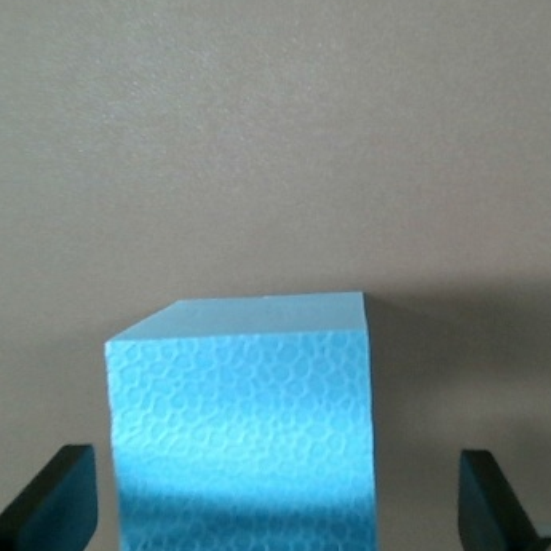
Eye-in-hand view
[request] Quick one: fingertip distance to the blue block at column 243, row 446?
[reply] Approximately 0.036 m.
